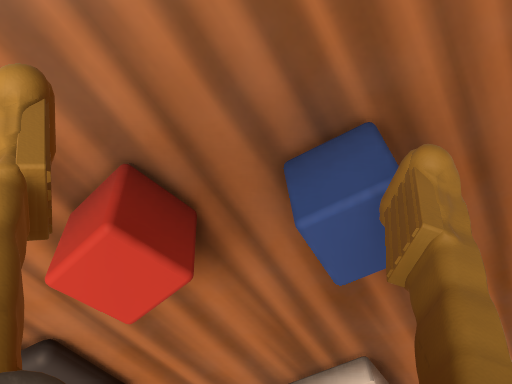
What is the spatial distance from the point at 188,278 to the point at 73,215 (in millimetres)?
72

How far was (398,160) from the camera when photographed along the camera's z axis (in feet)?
0.764

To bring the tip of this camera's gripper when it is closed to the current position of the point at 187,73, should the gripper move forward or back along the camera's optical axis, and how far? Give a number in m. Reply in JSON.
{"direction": "forward", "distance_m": 0.061}

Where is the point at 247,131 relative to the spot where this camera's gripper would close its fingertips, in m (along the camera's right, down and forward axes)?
(0.002, -0.016, 0.081)

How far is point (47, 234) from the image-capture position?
102mm

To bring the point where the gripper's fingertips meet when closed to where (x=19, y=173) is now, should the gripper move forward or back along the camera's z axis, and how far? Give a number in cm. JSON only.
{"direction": "back", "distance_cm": 4.6}

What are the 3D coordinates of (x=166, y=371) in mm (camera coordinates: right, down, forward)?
(-68, 137, 340)

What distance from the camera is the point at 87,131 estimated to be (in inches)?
8.28

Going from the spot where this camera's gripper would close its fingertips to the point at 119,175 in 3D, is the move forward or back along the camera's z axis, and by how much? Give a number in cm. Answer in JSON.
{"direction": "forward", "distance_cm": 7.7}

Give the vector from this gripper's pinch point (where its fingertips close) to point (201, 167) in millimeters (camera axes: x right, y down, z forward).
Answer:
(-22, 1, 92)

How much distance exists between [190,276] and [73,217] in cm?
7.1

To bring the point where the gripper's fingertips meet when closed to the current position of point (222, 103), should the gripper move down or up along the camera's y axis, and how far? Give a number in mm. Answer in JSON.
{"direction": "up", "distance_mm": 27}

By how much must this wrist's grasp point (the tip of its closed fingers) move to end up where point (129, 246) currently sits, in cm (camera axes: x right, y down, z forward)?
(-4.8, 3.7, 5.5)

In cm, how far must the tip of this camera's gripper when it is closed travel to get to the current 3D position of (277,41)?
7.7

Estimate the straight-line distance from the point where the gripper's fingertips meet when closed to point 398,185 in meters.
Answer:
0.051

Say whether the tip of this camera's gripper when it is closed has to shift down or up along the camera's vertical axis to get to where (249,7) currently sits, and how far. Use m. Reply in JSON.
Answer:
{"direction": "up", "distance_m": 0.061}

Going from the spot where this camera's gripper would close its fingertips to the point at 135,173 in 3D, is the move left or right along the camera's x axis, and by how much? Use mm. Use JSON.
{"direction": "left", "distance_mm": 53}

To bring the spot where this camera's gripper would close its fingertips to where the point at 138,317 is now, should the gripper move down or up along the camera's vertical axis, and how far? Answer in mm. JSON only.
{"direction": "down", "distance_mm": 75}

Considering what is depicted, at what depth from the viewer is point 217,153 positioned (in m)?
0.223

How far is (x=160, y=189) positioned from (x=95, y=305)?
0.209ft
